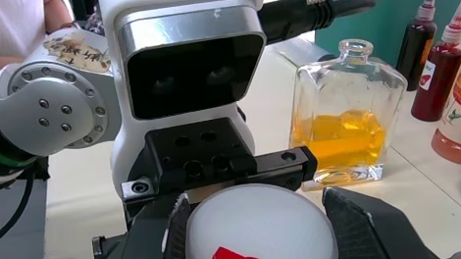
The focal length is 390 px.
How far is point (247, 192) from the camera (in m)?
0.100
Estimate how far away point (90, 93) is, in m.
0.214
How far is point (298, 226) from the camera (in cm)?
8.9
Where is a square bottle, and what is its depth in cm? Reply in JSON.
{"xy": [345, 114], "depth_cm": 35.6}
